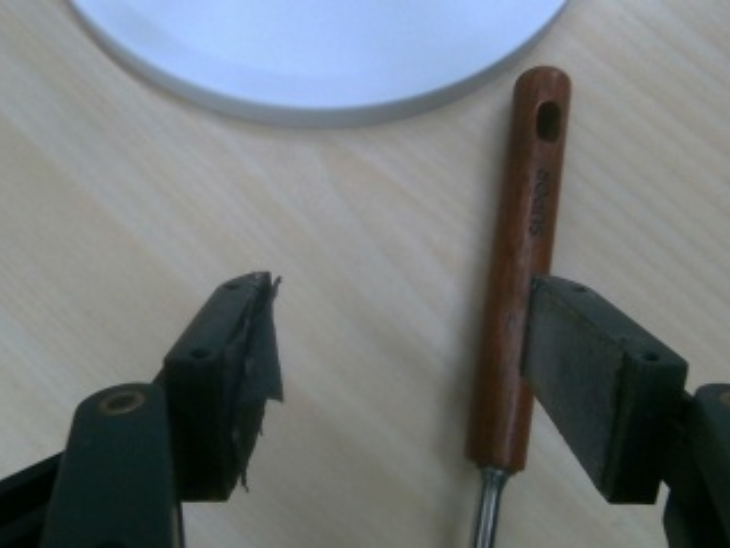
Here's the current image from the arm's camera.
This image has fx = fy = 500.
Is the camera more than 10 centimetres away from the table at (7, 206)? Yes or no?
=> Yes
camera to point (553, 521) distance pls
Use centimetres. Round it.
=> 16 centimetres
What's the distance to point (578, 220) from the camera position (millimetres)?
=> 169 millimetres
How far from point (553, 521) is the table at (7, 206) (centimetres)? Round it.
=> 20 centimetres
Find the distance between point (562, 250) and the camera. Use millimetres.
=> 167 millimetres
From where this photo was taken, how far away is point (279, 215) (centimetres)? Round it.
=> 16 centimetres
